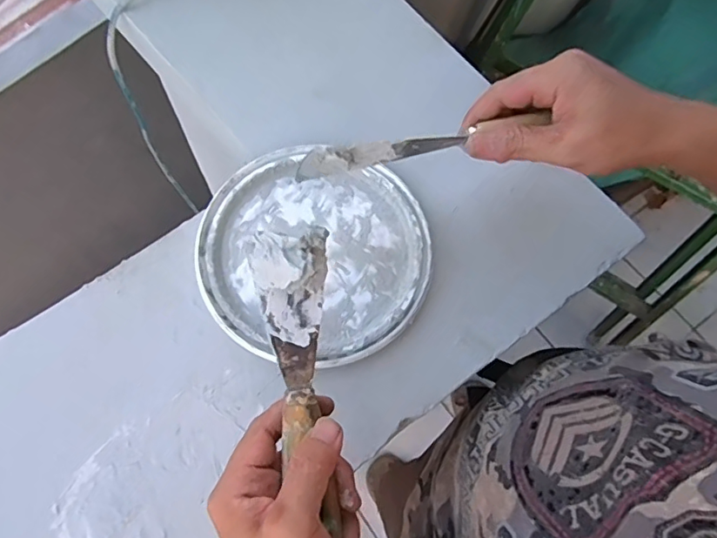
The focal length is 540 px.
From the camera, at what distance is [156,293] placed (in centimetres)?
40.3

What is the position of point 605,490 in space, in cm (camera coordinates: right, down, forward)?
(11.6, 10.4, 26.1)

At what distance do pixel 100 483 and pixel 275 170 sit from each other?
262 millimetres

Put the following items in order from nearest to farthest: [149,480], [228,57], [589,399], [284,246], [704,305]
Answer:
[284,246]
[589,399]
[149,480]
[228,57]
[704,305]

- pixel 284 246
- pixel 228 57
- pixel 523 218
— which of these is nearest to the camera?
pixel 284 246

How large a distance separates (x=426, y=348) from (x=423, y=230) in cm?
9.1

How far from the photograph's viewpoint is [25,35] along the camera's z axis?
183.2cm

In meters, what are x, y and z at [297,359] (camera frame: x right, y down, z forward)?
(-0.034, 0.049, 0.292)

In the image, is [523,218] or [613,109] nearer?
[613,109]

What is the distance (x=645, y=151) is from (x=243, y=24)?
361 mm

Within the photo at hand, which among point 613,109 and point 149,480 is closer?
point 613,109

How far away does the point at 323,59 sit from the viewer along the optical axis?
504 millimetres

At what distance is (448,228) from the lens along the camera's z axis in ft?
1.389

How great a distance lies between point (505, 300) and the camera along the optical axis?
1.351ft

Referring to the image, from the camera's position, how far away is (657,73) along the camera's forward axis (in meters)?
1.169

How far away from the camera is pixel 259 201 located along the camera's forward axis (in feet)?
1.410

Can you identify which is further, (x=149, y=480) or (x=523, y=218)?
(x=523, y=218)

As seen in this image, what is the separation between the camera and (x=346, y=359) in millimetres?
381

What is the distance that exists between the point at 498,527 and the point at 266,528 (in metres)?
0.143

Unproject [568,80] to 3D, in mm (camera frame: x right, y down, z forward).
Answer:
(124, -112, 327)

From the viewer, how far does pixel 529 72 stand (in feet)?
1.115

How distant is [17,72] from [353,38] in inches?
78.72

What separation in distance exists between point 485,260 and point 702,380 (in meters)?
0.165
